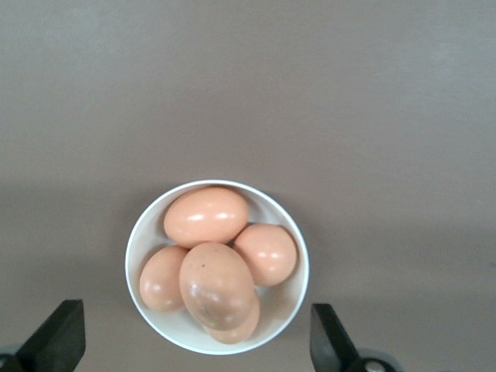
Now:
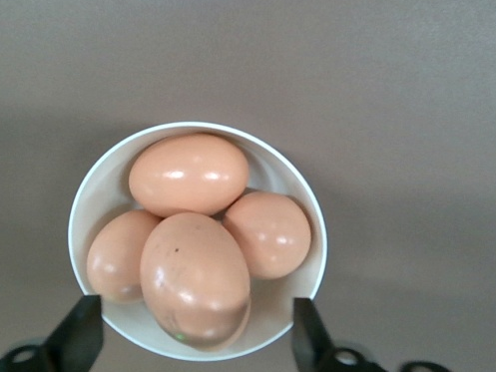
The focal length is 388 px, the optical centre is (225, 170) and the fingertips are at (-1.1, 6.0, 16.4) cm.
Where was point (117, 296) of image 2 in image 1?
[163, 307]
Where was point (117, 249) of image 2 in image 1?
[160, 274]
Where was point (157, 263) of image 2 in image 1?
[190, 277]
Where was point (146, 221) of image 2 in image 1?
[178, 253]
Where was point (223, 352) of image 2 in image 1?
[241, 344]
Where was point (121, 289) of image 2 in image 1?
[165, 302]
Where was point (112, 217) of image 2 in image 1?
[153, 253]
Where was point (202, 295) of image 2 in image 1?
[223, 296]
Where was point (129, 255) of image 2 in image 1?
[169, 277]
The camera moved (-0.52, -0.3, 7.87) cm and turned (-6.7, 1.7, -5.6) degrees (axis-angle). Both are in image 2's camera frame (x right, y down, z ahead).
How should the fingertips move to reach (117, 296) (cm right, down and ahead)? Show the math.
Match in image 1: (163, 307)
Lens distortion: small
With the camera's turn undone = (163, 307) rotated by (6.7, -1.7, 5.6) degrees = (143, 251)
Parallax in y = 251 − 296 = -45 px
Pixels from centre = 251 − 170 = 81 px
Depth = (focal length × move down − pixels from centre × move ahead) / parallax = (388 × (-0.3) − 81 × 7.87) / (-45) = (-116.4 − 637.47) / (-45) = -753.87 / (-45) = 16.8 cm
Right of the camera = (x − centre x) × depth / focal length = (117 − 225) × 16.8 / 388 = -4.7 cm
Down from the camera = (y − centre y) × depth / focal length = (296 − 170) × 16.8 / 388 = 5.5 cm
Offset = (right, down, depth) − fingertips = (-4.7, 5.5, 16.8) − (-1.1, 6.0, 16.4) = (-3.6, -0.5, 0.4) cm
Would the fingertips close on that exact spot? maybe
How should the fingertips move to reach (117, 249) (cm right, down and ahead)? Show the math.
Match in image 1: (160, 274)
Lens distortion: small
With the camera's turn undone = (160, 274) rotated by (6.7, -1.7, 5.6) degrees = (142, 220)
Parallax in y = 220 − 249 = -29 px
Pixels from centre = 220 − 170 = 50 px
Depth = (focal length × move down − pixels from centre × move ahead) / parallax = (388 × (-0.3) − 50 × 7.87) / (-29) = (-116.4 − 393.5) / (-29) = -509.9 / (-29) = 17.6 cm
Right of the camera = (x − centre x) × depth / focal length = (117 − 225) × 17.6 / 388 = -4.9 cm
Down from the camera = (y − centre y) × depth / focal length = (249 − 170) × 17.6 / 388 = 3.6 cm
Offset = (right, down, depth) − fingertips = (-4.9, 3.6, 17.6) − (-1.1, 6.0, 16.4) = (-3.8, -2.4, 1.2) cm
Would the fingertips close on that exact spot? no
